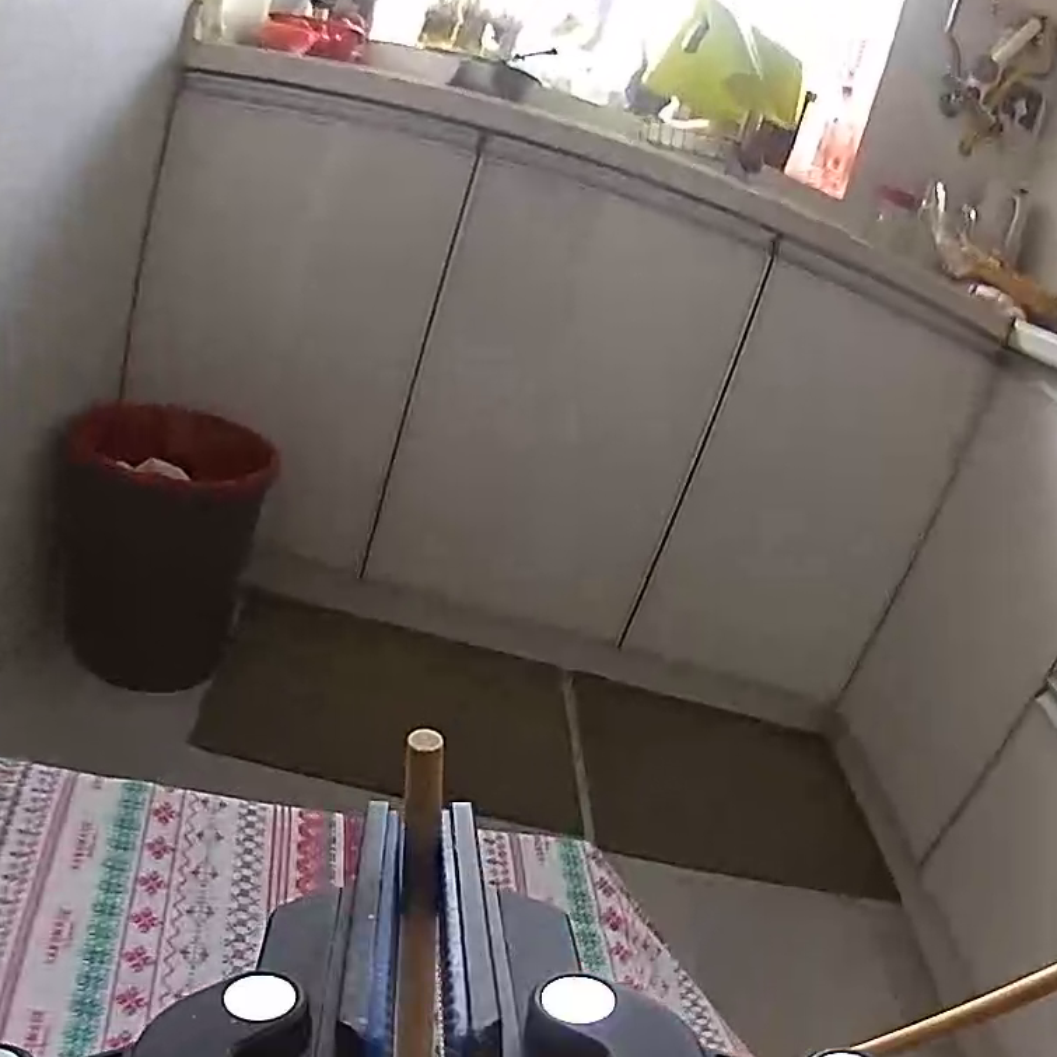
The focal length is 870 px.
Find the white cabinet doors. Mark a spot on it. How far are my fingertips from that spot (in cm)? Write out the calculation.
Where the fingertips would meet: at (422, 847), depth ~ 13.1 cm
White cabinet doors: at (564, 406), depth ~ 111.0 cm
Ahead = object depth - fingertip depth = 111.0 - 13.1 = 97.9 cm
Right of the fingertips ~ 18.6 cm
Down from the fingertips ~ -32.0 cm
Total distance = sqrt(ahead**2 + right**2 + down**2) = sqrt(97.9**2 + 18.6**2 + (-32.0)**2) = 104.7 cm
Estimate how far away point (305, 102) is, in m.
0.93
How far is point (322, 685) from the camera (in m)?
1.15
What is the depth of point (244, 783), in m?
0.96
